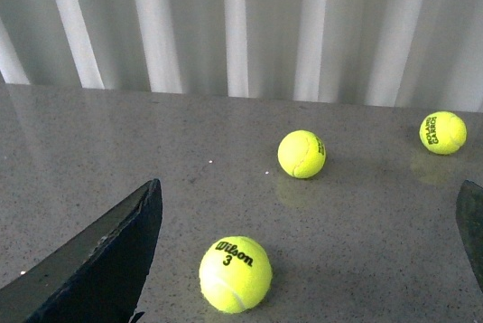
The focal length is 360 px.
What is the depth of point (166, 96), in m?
0.715
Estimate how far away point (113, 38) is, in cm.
69.7
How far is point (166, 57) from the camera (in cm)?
68.6
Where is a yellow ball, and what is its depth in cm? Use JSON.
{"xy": [234, 268], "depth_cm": 32.5}
